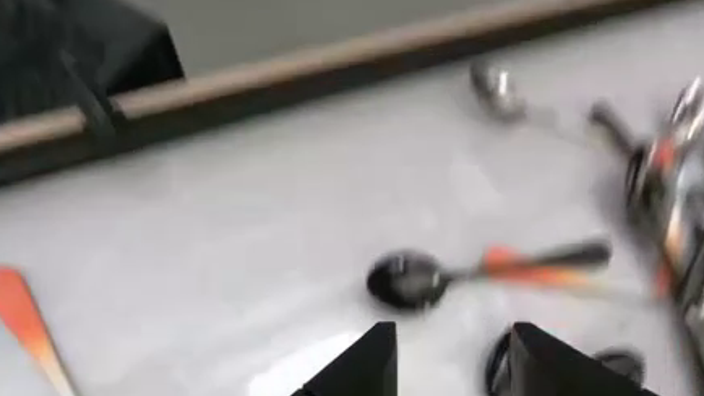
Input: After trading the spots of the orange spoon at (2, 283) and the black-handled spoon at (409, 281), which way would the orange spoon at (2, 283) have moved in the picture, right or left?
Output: Right.
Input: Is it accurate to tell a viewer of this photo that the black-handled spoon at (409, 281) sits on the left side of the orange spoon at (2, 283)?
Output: No.
